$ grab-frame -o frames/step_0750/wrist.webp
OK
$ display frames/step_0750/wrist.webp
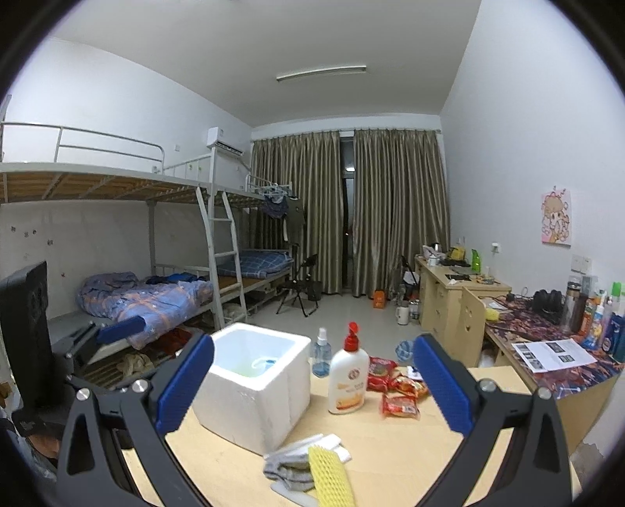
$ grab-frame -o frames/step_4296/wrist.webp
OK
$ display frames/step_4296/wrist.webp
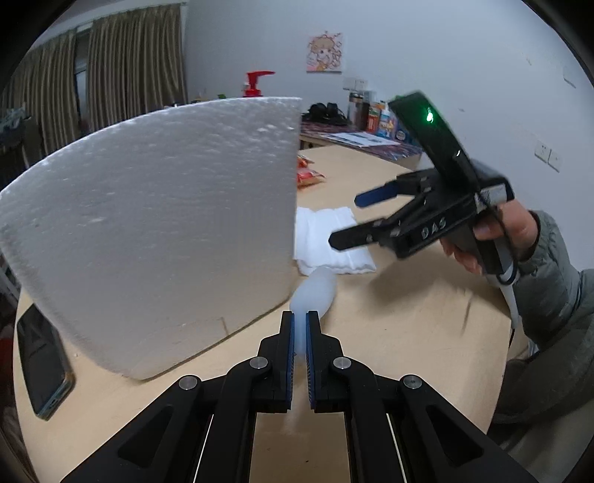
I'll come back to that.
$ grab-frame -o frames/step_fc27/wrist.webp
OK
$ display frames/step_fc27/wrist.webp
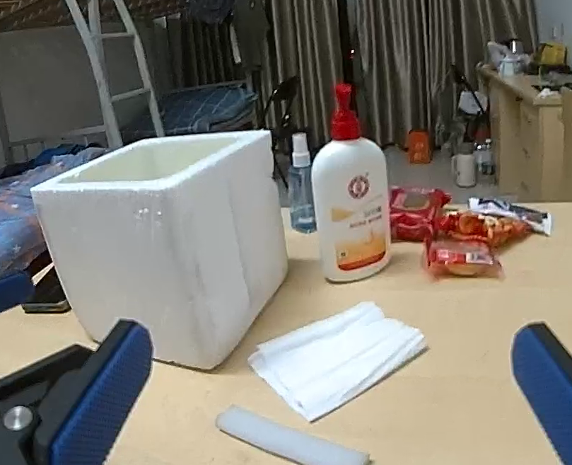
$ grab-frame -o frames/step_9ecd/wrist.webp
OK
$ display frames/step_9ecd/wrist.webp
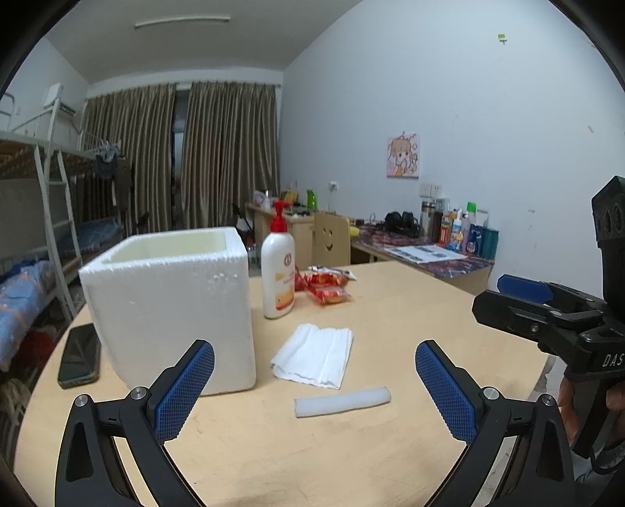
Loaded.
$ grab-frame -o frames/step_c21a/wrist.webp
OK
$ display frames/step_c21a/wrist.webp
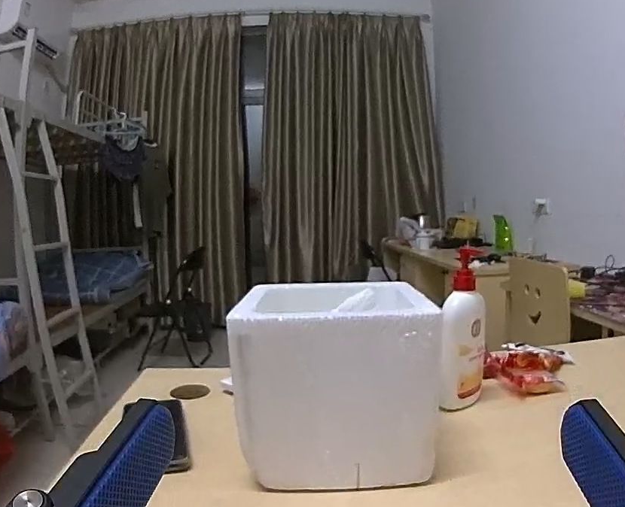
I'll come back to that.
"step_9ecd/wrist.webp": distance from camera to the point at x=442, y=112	1.04 m
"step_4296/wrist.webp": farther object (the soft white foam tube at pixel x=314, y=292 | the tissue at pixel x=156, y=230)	the soft white foam tube
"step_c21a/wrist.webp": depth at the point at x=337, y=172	3.86 m
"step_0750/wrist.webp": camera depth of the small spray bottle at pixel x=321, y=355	0.55 m
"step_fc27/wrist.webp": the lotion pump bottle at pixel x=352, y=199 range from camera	0.41 m
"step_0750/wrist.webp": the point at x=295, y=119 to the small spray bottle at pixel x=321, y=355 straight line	4.29 m
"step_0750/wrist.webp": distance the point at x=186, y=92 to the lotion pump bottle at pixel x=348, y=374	3.70 m
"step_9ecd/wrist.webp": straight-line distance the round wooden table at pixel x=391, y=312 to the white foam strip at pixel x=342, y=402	0.26 m
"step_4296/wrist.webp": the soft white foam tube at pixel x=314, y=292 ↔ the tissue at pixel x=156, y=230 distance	0.10 m
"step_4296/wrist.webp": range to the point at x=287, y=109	0.10 m
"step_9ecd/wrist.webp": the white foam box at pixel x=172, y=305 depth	0.19 m
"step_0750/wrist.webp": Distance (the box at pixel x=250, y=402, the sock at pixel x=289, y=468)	0.12 m
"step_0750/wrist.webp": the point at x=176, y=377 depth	0.07 m
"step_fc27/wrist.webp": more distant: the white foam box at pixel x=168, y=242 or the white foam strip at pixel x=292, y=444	the white foam box
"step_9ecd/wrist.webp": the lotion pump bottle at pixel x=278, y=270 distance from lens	0.39 m
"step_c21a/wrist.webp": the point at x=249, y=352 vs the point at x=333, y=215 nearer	the point at x=249, y=352
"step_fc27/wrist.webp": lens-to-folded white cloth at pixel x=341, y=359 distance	0.33 m
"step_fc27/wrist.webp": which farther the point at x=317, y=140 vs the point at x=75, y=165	the point at x=317, y=140
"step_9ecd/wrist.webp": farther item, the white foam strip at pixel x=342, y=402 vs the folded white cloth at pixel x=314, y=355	the folded white cloth
